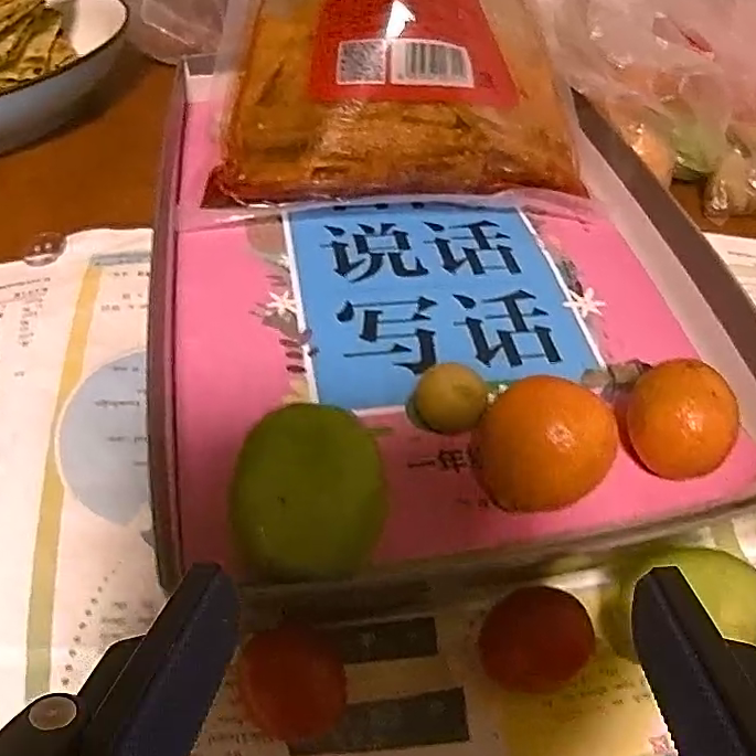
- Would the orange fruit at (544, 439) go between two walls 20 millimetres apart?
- no
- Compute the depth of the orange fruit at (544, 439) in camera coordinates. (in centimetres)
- 19.4 centimetres
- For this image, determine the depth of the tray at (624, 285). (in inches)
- 11.9 inches
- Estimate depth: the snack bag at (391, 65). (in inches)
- 10.6 inches
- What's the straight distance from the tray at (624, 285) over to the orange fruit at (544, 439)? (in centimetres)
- 13.6 centimetres
